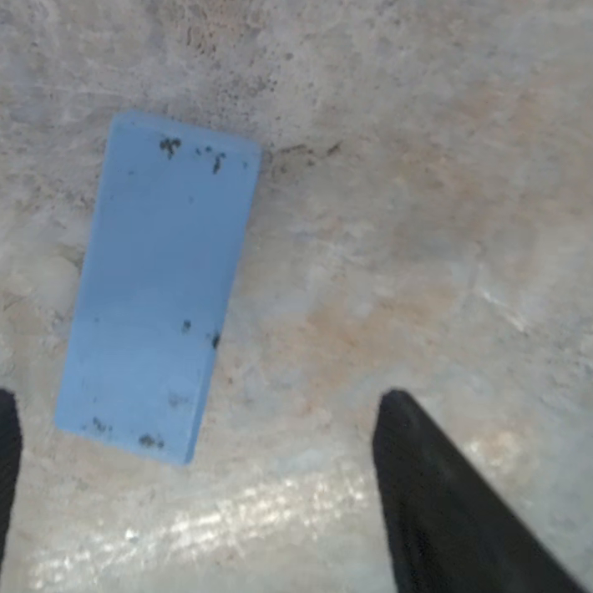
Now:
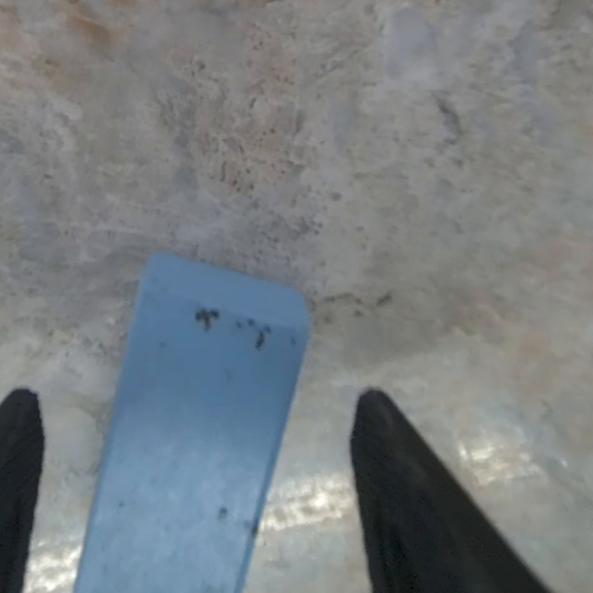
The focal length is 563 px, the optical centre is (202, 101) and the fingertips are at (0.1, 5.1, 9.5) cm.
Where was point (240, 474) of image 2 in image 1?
[201, 292]
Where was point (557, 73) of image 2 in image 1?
out of view
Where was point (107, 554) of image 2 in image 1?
[85, 368]
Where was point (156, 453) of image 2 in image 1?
[126, 280]
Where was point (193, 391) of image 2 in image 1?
[158, 216]
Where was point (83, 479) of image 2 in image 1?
[66, 324]
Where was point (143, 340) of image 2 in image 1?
[113, 178]
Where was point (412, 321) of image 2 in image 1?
[358, 169]
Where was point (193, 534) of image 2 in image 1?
[161, 348]
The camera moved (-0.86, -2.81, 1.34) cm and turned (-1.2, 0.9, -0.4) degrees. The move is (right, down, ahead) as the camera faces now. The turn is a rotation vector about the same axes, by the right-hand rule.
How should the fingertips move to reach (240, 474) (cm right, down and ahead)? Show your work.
Match in image 1: (201, 292)
Lens distortion: small
Without the rotation = (201, 292) rotated by (1.2, -0.9, 0.4) degrees = (191, 279)
Disparity in y = 279 - 474 = -195 px
Pixels from centre = 279 - 101 = 178 px
Depth = (focal length * move down - pixels from centre * move ahead) / disparity = (563 * (-2.81) - 178 * 1.34) / (-195) = (-1582.03 - 238.52) / (-195) = -1820.55 / (-195) = 9.3 cm
Right of the camera: about 0.6 cm
Down from the camera: about 5.8 cm
From the fingertips = (right, down, depth) - fingertips = (0.6, 5.8, 9.3) - (0.1, 5.1, 9.5) = (0.5, 0.7, -0.2) cm
Is that point where the fingertips would close? yes
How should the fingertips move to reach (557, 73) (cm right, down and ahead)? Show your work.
Match in image 1: out of view, so can't triangulate
Depth by eye: about 10.1 cm
Right of the camera = (x - centre x) * depth / focal length = (557 - 202) * 10.1 / 563 = 6.4 cm
Down from the camera = (y - centre y) * depth / focal length = (73 - 101) * 10.1 / 563 = -0.5 cm
From the fingertips = (right, down, depth) - fingertips = (6.4, -0.5, 10.1) - (0.1, 5.1, 9.5) = (6.3, -5.6, 0.6) cm
Is that point where the fingertips would close? no
